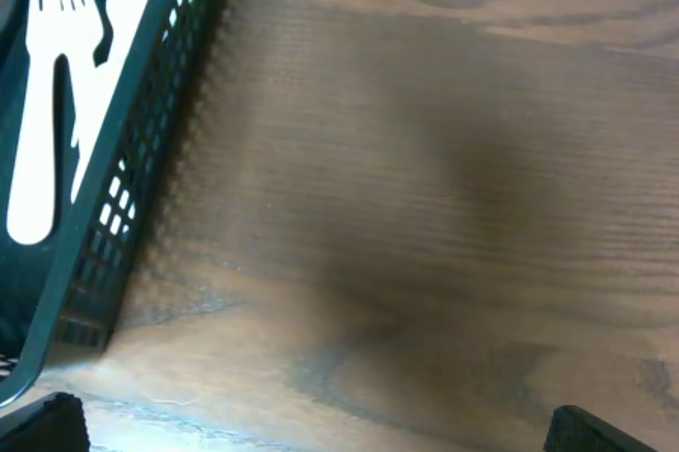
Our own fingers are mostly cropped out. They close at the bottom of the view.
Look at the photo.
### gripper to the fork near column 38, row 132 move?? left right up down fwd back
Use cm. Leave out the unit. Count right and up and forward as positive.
[-14.5, +2.6, +18.8]

